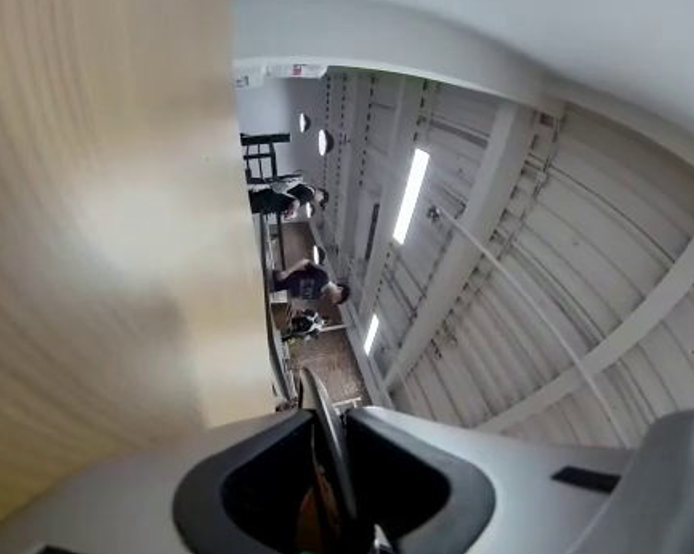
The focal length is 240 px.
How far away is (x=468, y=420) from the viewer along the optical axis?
2962 mm

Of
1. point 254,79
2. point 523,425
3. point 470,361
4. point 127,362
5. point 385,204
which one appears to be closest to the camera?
point 127,362

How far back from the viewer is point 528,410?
1.86 m

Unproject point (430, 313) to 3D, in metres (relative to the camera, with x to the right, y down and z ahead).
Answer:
(1.165, 0.495, 3.285)

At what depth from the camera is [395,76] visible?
3159mm

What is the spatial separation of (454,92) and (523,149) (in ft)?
4.17

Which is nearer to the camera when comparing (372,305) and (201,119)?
(201,119)

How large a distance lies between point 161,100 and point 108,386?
6.59 inches

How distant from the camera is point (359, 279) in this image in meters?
5.13

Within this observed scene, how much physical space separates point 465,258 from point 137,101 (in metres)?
2.94

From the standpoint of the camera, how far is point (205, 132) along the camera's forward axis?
0.736 feet

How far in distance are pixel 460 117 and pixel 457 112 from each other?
0.08 m

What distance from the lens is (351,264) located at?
5210 mm

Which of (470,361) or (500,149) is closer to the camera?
(500,149)

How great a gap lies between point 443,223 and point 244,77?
9.008 feet

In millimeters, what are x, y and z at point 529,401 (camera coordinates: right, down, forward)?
(1760, 1144, 1857)

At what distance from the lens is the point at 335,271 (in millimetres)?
5260

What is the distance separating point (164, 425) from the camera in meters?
0.09

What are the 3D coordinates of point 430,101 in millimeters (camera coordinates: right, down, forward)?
(1164, -2373, 2833)

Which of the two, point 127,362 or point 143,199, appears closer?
point 127,362

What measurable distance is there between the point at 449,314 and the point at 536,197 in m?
1.94

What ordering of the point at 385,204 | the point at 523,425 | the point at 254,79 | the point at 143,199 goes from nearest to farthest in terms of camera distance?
the point at 143,199, the point at 254,79, the point at 523,425, the point at 385,204

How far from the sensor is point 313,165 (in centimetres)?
528.8
